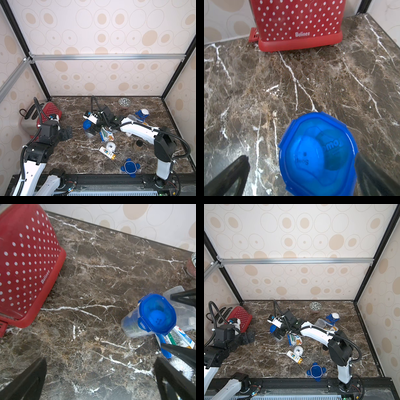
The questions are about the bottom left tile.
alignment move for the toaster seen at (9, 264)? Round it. 17 cm to the left and 5 cm up
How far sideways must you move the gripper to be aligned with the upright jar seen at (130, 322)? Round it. 8 cm to the right
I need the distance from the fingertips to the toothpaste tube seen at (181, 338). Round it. 34 cm
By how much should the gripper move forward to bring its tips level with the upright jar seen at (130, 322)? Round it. 18 cm
